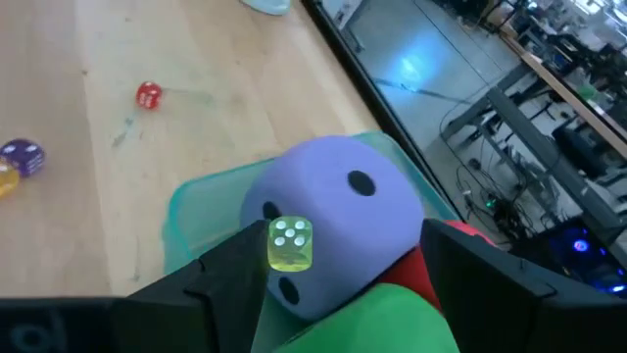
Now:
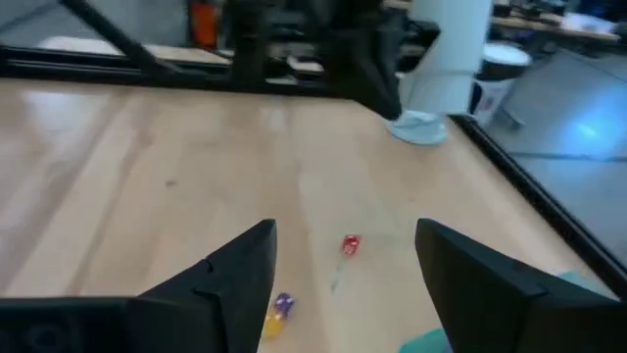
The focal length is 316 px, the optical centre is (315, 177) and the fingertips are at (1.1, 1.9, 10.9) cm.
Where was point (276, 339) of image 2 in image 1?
[9, 197]
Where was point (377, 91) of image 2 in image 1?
out of view
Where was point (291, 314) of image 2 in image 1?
[36, 168]
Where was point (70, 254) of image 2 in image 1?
out of view
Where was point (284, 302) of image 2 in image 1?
[19, 151]
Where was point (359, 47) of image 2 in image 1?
out of view
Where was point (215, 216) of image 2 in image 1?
out of view
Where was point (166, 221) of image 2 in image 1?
out of view
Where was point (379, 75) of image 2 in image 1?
out of view
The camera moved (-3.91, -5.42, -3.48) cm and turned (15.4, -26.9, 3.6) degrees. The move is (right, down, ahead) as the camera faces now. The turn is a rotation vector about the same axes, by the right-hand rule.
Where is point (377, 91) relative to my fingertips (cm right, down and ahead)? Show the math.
In image 1: out of view, so can't triangulate
Estimated depth ≈ 26.6 cm
Right of the camera = (x − centre x) × depth / focal length = (377 − 315) × 26.6 / 316 = 5.2 cm
Down from the camera = (y − centre y) × depth / focal length = (91 − 177) × 26.6 / 316 = -7.2 cm
Offset = (right, down, depth) − fingertips = (5.2, -7.2, 26.6) − (1.1, 1.9, 10.9) = (4.1, -9.1, 15.7) cm
Between the fingers? no
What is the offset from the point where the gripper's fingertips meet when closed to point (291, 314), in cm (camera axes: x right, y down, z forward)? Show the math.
In image 1: (36, 168)
Lens distortion: small
Without the rotation = (36, 168) rotated by (-15.4, 26.9, -3.6) degrees = (231, 258)
Shift in x = 231 − 291 = -60 px
Pixels from centre = 231 − 315 = -84 px
Depth = (focal length × move right − pixels from centre × move ahead) / shift = (316 × (-3.91) − (-84) × (-3.48)) / (-60) = (-1235.56 − 292.32) / (-60) = -1527.88 / (-60) = 25.5 cm
Right of the camera = (x − centre x) × depth / focal length = (291 − 315) × 25.5 / 316 = -1.9 cm
Down from the camera = (y − centre y) × depth / focal length = (314 − 177) × 25.5 / 316 = 11.1 cm
Offset = (right, down, depth) − fingertips = (-1.9, 11.1, 25.5) − (1.1, 1.9, 10.9) = (-3.0, 9.2, 14.6) cm
Between the fingers? no
